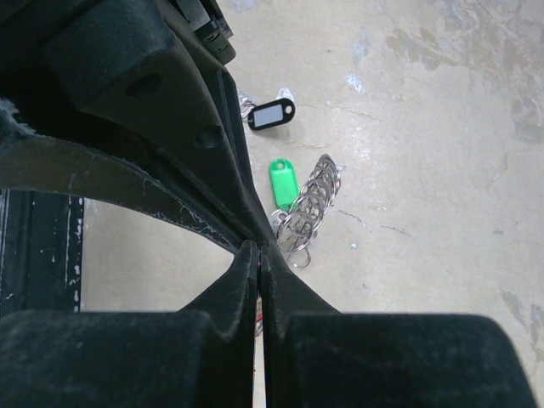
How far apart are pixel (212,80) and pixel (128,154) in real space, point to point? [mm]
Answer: about 52 millimetres
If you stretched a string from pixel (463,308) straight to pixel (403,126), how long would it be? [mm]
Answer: about 173 millimetres
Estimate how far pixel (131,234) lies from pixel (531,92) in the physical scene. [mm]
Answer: about 408 millimetres
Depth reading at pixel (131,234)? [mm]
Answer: about 307 millimetres
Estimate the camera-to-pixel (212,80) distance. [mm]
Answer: about 136 millimetres
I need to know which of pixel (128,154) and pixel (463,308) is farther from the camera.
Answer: pixel (463,308)
